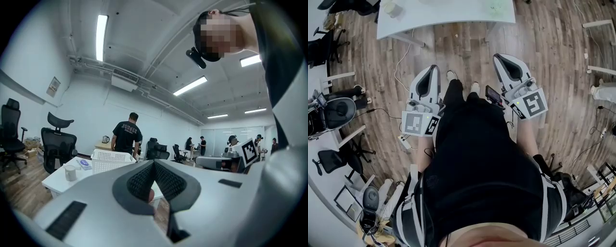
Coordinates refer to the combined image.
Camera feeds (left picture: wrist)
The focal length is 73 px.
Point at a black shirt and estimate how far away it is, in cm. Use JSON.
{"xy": [126, 135], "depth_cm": 127.9}
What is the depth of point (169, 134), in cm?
385.2
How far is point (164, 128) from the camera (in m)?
3.76
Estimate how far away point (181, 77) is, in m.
2.60
